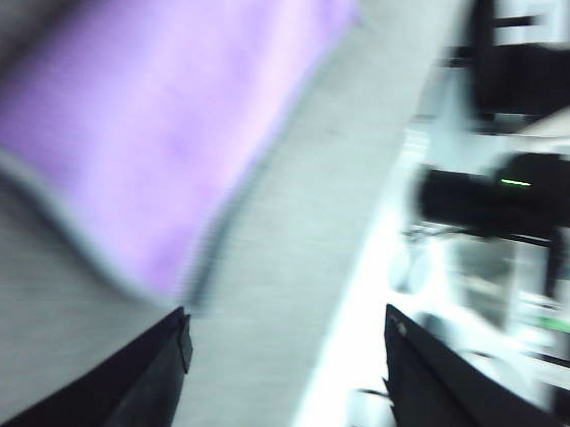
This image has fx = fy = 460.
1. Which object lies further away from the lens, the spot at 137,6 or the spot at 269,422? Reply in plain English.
For the spot at 137,6 versus the spot at 269,422, the deeper object is the spot at 269,422.
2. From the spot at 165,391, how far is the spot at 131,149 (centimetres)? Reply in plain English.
The actual distance between the spot at 165,391 and the spot at 131,149 is close to 9.3 cm.
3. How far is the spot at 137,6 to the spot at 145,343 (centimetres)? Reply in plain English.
The distance of the spot at 137,6 from the spot at 145,343 is about 11.2 cm.
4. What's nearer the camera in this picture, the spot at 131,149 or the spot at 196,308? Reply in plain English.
Between the spot at 196,308 and the spot at 131,149, the nearer to the camera turns out to be the spot at 131,149.
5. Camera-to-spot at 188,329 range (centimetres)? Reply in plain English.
The spot at 188,329 is at a depth of 11.4 cm.
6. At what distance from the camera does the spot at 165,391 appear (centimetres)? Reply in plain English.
The spot at 165,391 appears at a camera distance of 10.1 cm.
